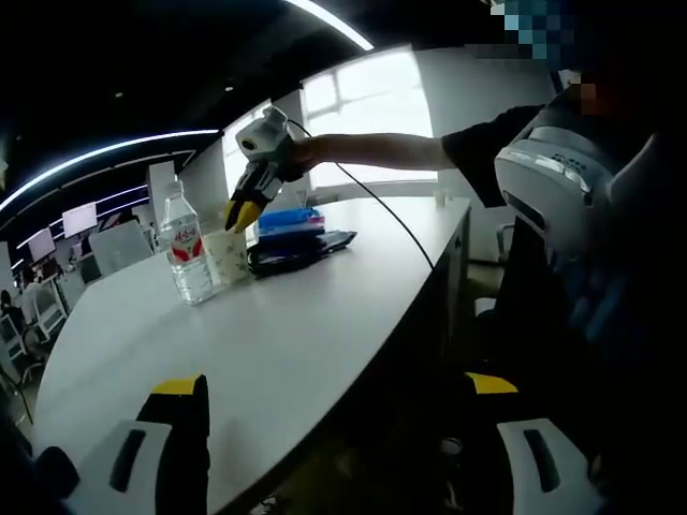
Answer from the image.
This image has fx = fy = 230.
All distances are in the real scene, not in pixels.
How far does the point at (339, 204) sit from the point at (262, 437)? -> Roughly 1.60 metres.
What distance separates the point at (419, 111) from the camera? -> Roughly 1.94 metres.
How far away from the viewer does the point at (339, 204) sit? -> Roughly 1.59 metres.
what depth is the point at (361, 175) at -> Roughly 2.67 metres.
